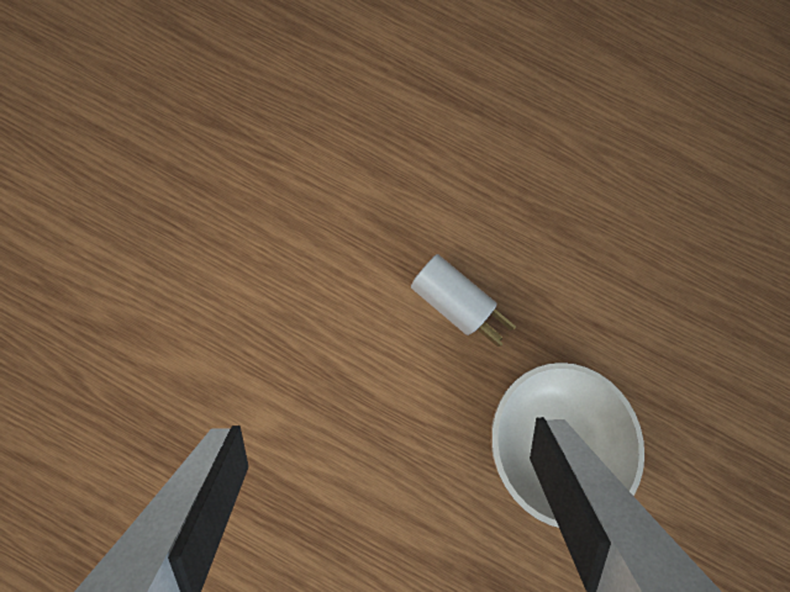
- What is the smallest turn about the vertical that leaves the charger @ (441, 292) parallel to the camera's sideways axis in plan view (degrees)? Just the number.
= 41
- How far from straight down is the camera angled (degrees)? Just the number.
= 15
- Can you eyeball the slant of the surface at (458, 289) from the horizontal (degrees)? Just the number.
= 1
